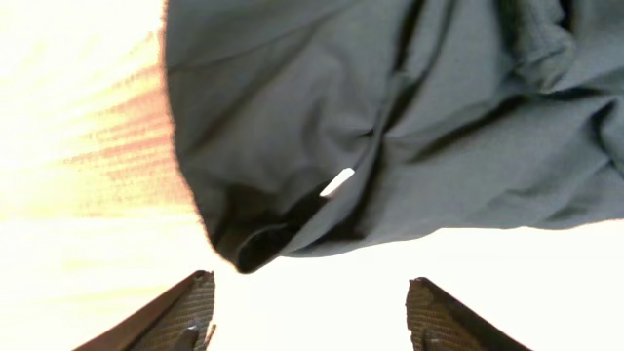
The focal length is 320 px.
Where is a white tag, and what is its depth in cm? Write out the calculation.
Pixel: (347, 172)
Edges: (323, 196), (351, 168)
Apparent span = √((351 - 323)² + (196 - 168)²) = 40 px
True span ≈ 2.8 cm
Depth = focal length · true span / apparent span = 320 · 2.8 / 40 = 22.4 cm
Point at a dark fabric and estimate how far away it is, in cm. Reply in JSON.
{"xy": [449, 96], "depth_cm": 22.1}
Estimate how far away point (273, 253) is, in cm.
23.0
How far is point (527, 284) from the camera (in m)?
0.309
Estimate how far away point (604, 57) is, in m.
0.218
